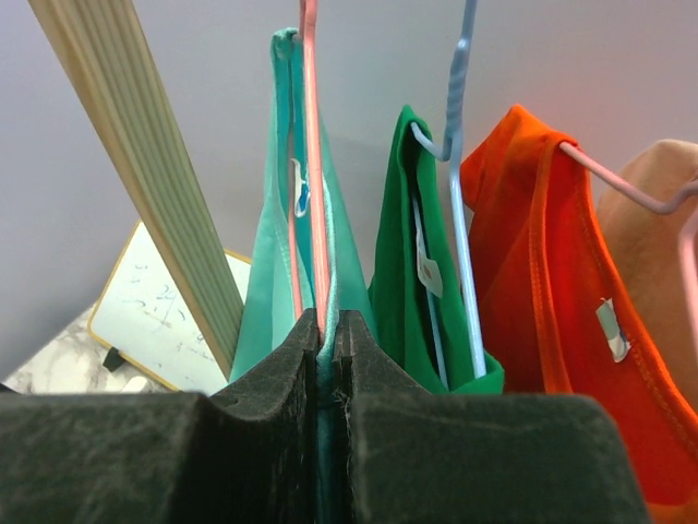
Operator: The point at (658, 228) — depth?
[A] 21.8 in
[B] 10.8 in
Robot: [B]
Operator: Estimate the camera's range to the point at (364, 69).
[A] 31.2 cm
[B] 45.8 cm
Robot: [B]
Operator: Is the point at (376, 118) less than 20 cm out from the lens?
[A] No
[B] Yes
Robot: [A]
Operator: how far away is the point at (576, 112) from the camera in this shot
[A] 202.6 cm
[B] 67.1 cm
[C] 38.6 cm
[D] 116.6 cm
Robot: [C]
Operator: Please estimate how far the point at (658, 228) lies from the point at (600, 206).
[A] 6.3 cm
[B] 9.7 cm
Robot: [A]
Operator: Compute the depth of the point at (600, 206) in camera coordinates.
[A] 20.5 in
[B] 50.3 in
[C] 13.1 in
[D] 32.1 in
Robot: [C]
